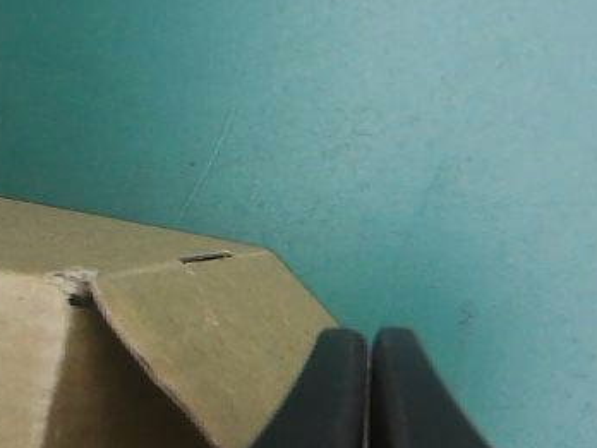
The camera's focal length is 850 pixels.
Query: Which of the surface at x=436, y=393 and the surface at x=328, y=256 is the camera farther from?
A) the surface at x=328, y=256 B) the surface at x=436, y=393
Result: A
Query: Can you measure the surface at x=436, y=393 to the surface at x=530, y=103?
A) 9.2 inches B) 4.2 inches C) 20.2 inches
Result: A
Query: Find the distance between the surface at x=448, y=129 and the surface at x=508, y=369.
A) 3.6 inches B) 1.7 inches C) 0.4 inches D) 0.8 inches
Result: A
Query: Estimate, in the real 3D scene, the distance from the surface at x=421, y=301 to the surface at x=328, y=256.
A) 1.5 inches B) 0.5 inches C) 0.9 inches D) 0.3 inches
Result: A
